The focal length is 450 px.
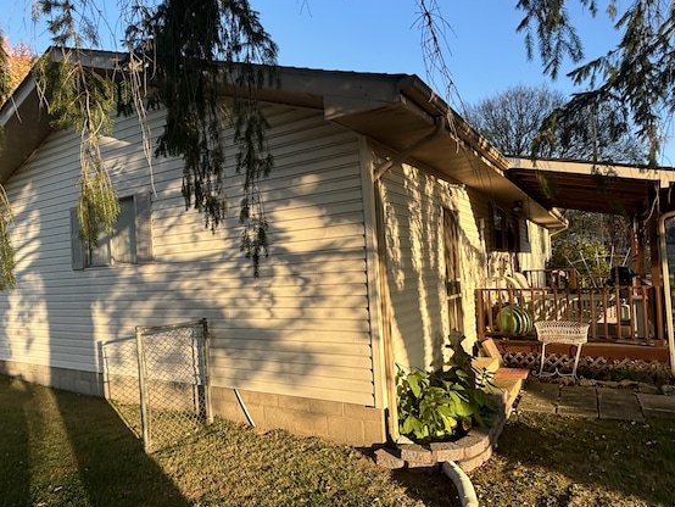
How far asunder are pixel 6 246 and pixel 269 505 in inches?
112

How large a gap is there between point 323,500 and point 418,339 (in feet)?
7.07

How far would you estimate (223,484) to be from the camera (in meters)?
3.58

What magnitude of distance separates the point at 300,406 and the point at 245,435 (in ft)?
2.20

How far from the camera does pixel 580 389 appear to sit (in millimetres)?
5672

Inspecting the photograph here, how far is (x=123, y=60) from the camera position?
3244 mm

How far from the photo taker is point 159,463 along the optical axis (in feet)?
13.2

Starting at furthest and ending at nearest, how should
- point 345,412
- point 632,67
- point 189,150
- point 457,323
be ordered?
point 457,323 > point 345,412 > point 632,67 > point 189,150

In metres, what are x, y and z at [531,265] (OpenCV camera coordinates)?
(5.72, 0.35, 13.26)

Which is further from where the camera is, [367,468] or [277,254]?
[277,254]

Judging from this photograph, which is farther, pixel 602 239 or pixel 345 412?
pixel 602 239

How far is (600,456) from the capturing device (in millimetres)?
3814

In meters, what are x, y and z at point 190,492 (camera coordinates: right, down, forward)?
(-1.16, 1.90, 3.48)

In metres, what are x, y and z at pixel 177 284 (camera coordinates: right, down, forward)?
(-1.96, 0.38, 5.46)

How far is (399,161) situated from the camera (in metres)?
4.00

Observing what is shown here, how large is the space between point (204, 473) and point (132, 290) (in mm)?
3012

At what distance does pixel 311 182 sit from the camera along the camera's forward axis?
175 inches

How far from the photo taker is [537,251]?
14.9 m

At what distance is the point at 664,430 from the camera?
14.0 feet

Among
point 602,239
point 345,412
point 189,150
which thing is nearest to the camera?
point 189,150

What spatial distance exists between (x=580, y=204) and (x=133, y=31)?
8929 millimetres

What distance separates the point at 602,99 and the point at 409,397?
121 inches

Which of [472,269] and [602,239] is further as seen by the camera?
[602,239]
